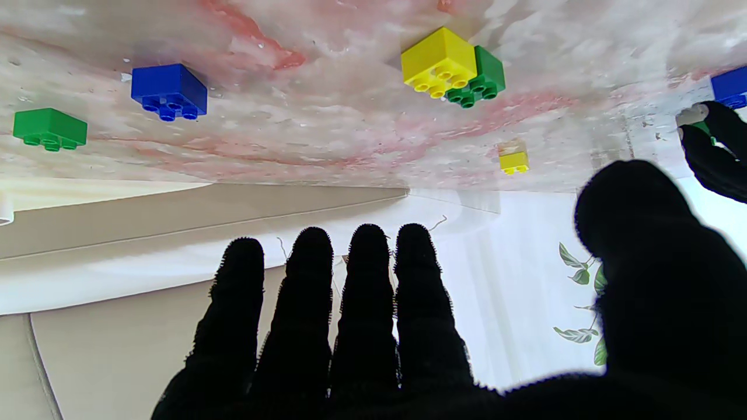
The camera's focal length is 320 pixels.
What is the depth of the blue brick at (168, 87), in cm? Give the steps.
Physical size ≈ 3.6 cm
Edge pixels: (166, 65), (171, 121)
Size in the image = sqrt((171 - 166)^2 + (121 - 65)^2) = 56 px
Distance from the camera = focal length * physical size / size in the image = 320 * 3.6 / 56 = 20.6 cm
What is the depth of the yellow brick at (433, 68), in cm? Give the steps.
Physical size ≈ 4.1 cm
Edge pixels: (409, 85), (470, 45)
Size in the image = sqrt((470 - 409)^2 + (85 - 45)^2) = 73 px
Distance from the camera = focal length * physical size / size in the image = 320 * 4.1 / 73 = 18.0 cm
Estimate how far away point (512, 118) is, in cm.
30.5
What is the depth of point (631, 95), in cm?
27.0
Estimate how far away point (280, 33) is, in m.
0.172
